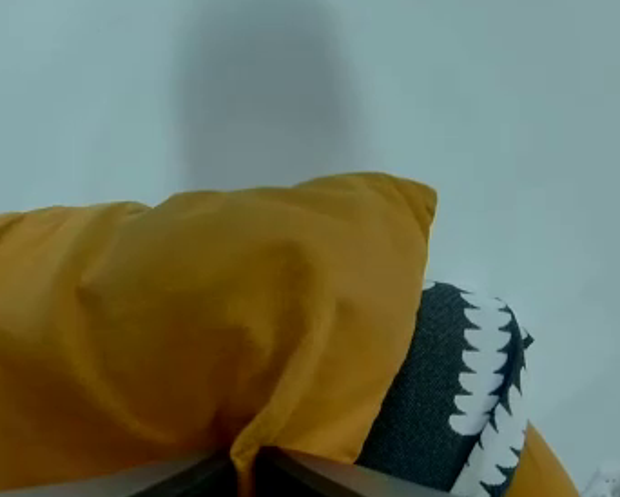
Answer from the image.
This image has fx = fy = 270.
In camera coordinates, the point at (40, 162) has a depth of 35.4 cm.
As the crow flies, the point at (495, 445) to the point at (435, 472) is 5.4 cm.
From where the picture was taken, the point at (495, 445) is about 16.5 cm away.
